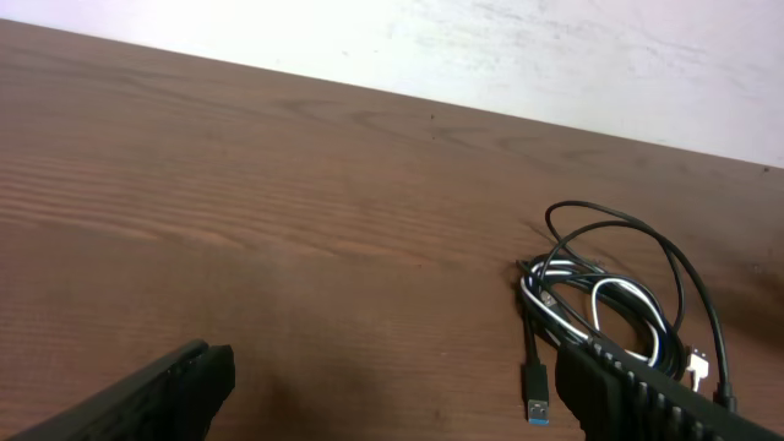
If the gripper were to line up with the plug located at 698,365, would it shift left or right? Right.
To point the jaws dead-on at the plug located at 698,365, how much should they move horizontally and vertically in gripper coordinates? Right: 24.3 cm; down: 17.0 cm.
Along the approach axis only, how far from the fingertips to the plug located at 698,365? 16.2 cm.
